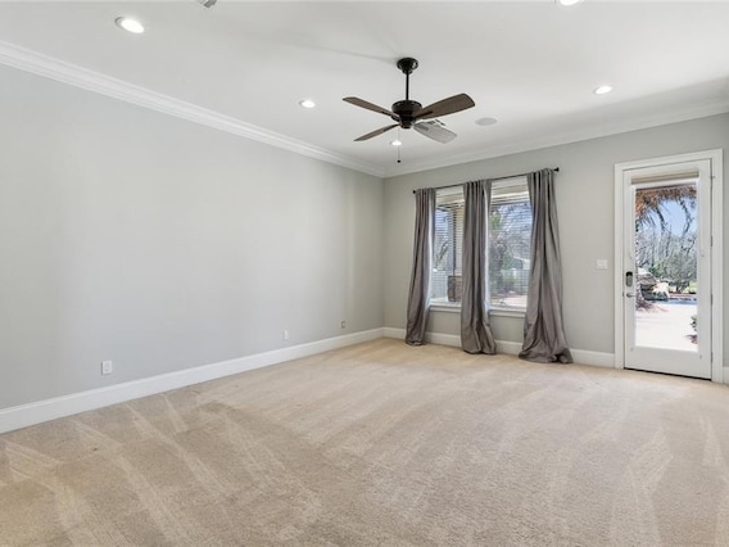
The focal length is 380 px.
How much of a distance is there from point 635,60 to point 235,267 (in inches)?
172

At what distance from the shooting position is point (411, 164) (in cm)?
618

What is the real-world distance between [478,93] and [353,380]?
126 inches

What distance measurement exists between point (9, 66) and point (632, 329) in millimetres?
6413

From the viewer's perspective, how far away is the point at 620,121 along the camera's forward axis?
169 inches

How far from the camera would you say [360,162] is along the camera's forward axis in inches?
239

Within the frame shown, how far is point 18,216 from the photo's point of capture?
310 cm

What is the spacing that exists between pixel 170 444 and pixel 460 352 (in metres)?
3.79

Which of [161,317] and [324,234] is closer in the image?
[161,317]

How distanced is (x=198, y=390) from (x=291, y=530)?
2.47 m

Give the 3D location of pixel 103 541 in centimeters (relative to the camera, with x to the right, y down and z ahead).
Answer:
(-117, 120, 177)

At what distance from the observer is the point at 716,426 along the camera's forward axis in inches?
109

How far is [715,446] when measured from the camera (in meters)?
2.47

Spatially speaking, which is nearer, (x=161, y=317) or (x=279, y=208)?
(x=161, y=317)

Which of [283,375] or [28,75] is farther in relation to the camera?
[283,375]

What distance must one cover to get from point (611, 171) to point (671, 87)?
1.10 metres

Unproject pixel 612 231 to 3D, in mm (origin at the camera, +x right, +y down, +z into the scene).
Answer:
(2985, -501, 4425)

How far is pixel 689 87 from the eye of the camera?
3469 millimetres

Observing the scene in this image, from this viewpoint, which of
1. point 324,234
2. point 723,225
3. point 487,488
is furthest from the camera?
point 324,234

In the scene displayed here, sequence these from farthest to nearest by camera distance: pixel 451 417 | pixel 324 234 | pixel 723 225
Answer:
1. pixel 324 234
2. pixel 723 225
3. pixel 451 417

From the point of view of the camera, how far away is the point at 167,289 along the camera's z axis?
3946 mm

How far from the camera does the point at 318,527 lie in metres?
1.81

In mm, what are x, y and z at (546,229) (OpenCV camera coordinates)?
(2357, -573, 4816)
